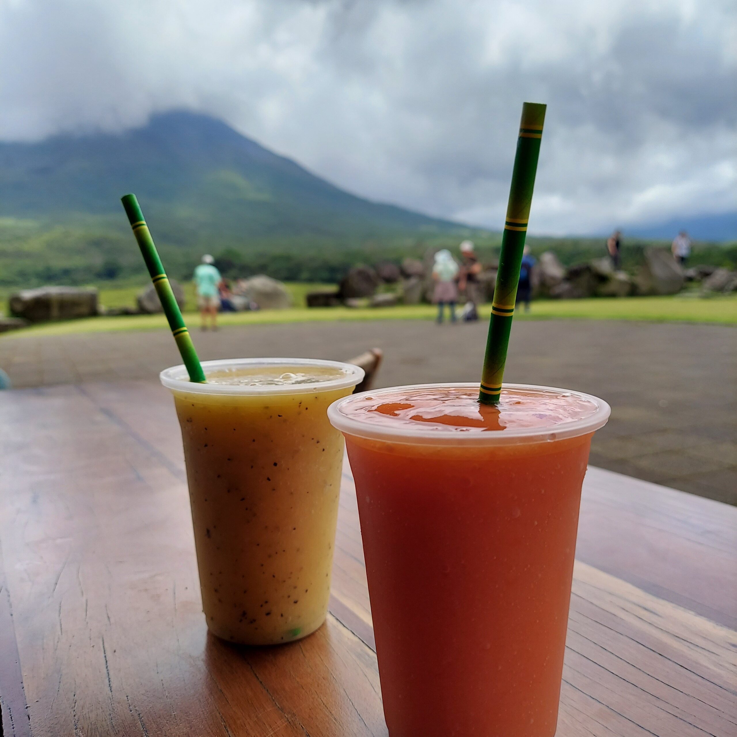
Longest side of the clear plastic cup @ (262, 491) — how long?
0.126 metres

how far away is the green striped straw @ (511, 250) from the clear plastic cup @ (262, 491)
0.160 metres

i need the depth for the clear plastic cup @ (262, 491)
0.425 metres

